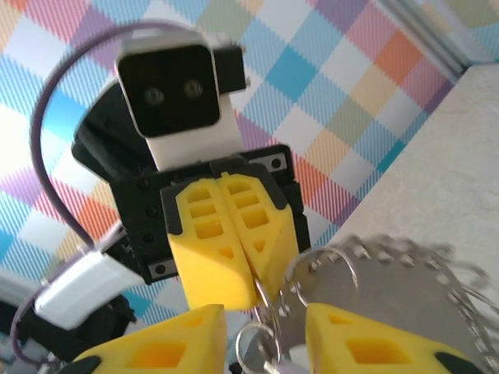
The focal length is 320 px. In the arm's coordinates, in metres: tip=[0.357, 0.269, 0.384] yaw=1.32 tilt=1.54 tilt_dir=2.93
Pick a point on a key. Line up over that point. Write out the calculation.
Key: at (287, 371)
Going straight down, the gripper lands: below the picture
Offset right in the picture: about -0.013 m
Offset up in the picture: about -0.001 m
Picture right, in the arm's axes = (cos(yaw), sin(yaw)) = (cos(1.32), sin(1.32)) = (0.248, 0.969)
Picture up, in the arm's axes = (-sin(yaw), cos(yaw)) = (-0.969, 0.248)
Move = offset right * picture right + offset up * picture up = -0.013 * (0.248, 0.969) + (-0.001) * (-0.969, 0.248) = (-0.002, -0.013) m
Target = tip + move = (0.357, 0.269) + (-0.002, -0.013) = (0.355, 0.256) m
Distance to move = sqrt((-0.002)^2 + (-0.013)^2) = 0.013 m
Lined up before the move (within 0.02 m)? 0.013 < 0.02, so yes
